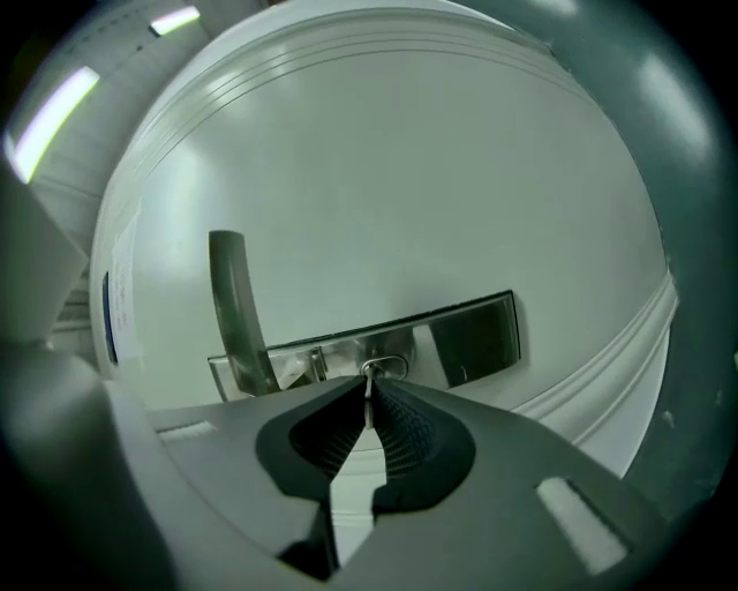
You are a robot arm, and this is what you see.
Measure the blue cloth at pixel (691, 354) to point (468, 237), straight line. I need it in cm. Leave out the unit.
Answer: not in the image
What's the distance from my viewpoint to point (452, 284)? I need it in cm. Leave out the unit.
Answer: 14.5
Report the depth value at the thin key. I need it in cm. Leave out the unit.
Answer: 9.9
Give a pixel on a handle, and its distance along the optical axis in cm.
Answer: (236, 313), 9.7 centimetres
